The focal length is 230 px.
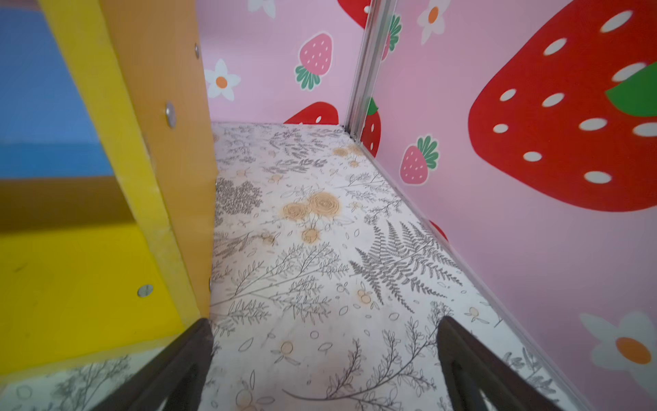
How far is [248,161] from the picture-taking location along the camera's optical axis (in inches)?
13.47

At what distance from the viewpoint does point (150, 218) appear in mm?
94

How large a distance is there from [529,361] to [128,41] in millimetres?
313

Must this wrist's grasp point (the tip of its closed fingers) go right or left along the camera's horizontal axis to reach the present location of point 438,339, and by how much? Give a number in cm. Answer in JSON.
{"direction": "right", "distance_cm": 4.8}

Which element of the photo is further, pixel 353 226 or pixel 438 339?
pixel 353 226

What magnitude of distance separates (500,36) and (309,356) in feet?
1.162

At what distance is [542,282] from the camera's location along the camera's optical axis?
23.3 centimetres

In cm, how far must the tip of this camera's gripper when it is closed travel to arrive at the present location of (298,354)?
9.4

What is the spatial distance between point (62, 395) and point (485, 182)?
394 mm

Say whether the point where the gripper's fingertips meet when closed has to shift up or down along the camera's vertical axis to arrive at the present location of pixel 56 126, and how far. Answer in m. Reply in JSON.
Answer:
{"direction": "up", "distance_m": 0.074}

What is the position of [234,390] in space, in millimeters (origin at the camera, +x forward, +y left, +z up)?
(148, 58, -114)

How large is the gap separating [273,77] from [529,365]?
1.651 feet

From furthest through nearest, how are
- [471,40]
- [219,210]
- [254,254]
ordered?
[471,40]
[219,210]
[254,254]

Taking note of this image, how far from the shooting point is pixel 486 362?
0.069 metres

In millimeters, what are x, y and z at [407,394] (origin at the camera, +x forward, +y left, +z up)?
(161, -58, -127)

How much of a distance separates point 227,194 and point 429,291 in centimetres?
24.7

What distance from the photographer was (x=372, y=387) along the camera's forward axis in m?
0.161

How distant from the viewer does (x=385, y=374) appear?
0.553 feet

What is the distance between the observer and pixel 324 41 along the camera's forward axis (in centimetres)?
43.5

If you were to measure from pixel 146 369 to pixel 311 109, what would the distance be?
49.4 cm

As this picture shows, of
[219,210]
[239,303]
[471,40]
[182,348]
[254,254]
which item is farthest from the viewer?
[471,40]

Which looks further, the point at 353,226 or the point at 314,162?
the point at 314,162

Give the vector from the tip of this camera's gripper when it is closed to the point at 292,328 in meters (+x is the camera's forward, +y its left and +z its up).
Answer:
(0.086, 0.025, -0.043)

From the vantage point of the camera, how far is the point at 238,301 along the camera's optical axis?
0.188 metres

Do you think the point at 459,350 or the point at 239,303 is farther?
the point at 239,303

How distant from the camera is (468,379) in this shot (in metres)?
0.079

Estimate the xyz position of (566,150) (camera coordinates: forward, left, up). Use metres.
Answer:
(0.208, -0.219, 0.043)
